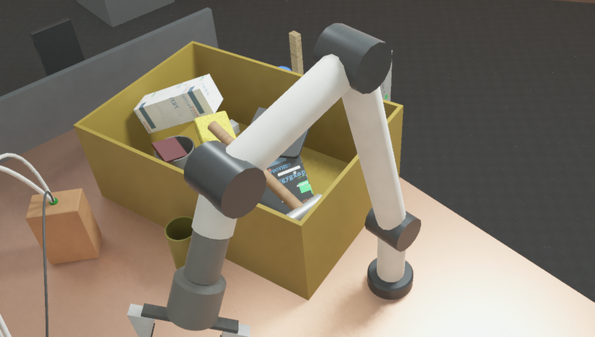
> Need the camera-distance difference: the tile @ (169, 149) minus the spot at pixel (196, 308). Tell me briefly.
0.58 m behind.
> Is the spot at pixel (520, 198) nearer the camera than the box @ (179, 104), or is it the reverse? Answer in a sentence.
The nearer one is the box @ (179, 104).
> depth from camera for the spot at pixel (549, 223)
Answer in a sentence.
It's 2.48 m away.
